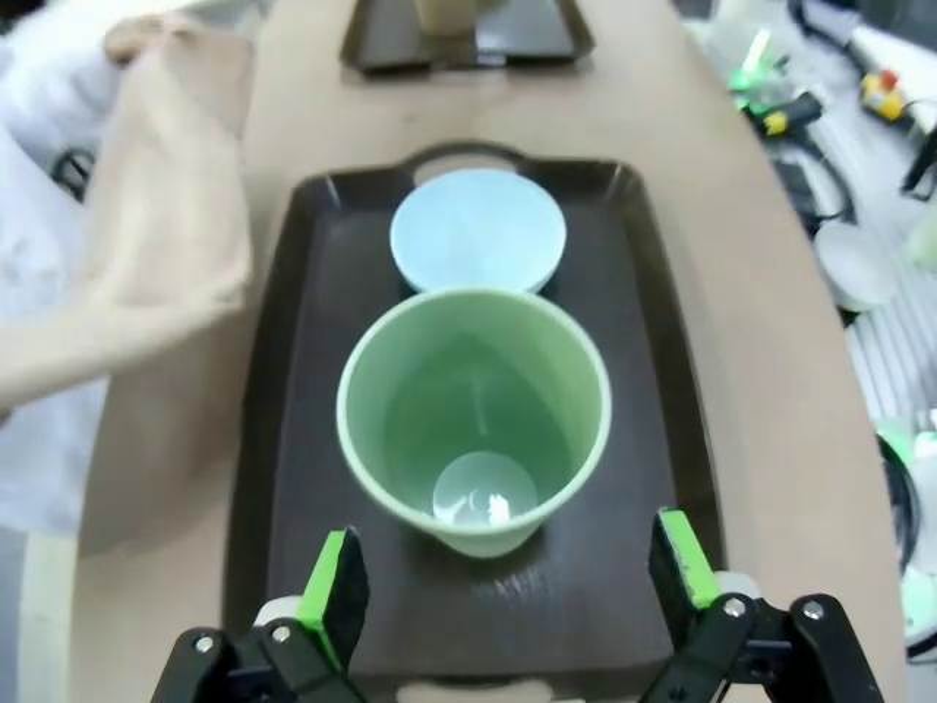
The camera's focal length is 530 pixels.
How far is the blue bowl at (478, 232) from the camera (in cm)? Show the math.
True size ~ 11.5 cm
Opposite edges: (390, 230), (565, 230)
Apparent size = 565 - 390 = 175 px
Distance = focal length * true size / apparent size = 530 * 11.5 / 175 = 34.8 cm
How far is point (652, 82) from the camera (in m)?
0.512
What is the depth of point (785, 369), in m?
0.344
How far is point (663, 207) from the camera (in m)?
0.420
